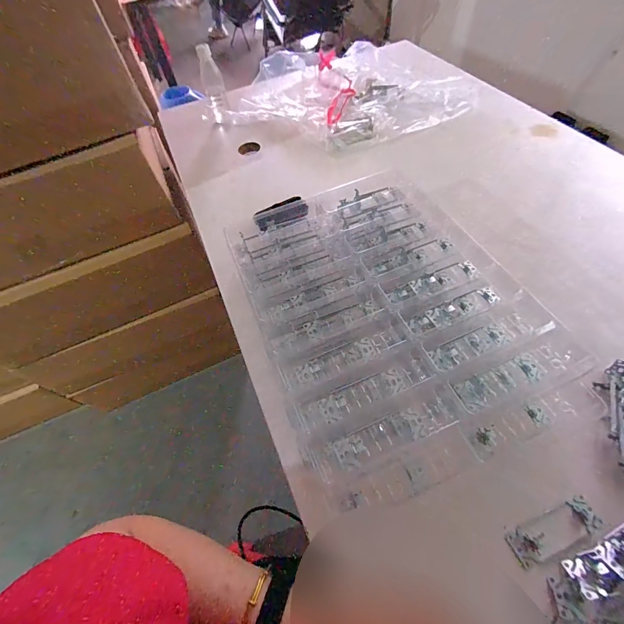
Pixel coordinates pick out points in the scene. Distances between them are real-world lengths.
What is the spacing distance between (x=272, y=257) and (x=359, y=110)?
586 mm

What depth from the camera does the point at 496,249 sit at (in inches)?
22.40

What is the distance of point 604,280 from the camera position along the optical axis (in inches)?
19.95

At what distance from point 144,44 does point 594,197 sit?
2715mm

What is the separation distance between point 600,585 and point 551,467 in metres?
0.10

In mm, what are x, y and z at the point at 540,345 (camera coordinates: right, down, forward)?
(284, 41, 389)

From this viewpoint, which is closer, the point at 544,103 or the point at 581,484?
the point at 581,484

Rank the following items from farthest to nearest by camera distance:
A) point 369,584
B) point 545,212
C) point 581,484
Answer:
point 545,212 → point 581,484 → point 369,584

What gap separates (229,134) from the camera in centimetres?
88.1

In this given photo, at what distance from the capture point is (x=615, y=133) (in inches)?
49.42

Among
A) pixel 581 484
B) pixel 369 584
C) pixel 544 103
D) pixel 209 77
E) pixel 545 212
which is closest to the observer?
pixel 369 584

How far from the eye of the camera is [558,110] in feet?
4.58

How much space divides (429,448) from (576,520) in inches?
6.94

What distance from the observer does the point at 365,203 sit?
0.55 metres

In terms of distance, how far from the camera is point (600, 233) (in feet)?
1.85

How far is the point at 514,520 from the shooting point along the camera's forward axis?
0.35 m

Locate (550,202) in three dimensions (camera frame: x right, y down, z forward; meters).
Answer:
(0.468, -0.214, 0.615)

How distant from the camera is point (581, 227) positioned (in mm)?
578

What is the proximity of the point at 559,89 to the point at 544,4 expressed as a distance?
357 mm

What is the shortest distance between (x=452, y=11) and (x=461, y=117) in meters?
1.52

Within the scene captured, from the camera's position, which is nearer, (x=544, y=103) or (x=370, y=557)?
(x=370, y=557)

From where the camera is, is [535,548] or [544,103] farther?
[544,103]

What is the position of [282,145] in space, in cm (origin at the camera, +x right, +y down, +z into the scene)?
(-7.5, -42.7, 80.2)
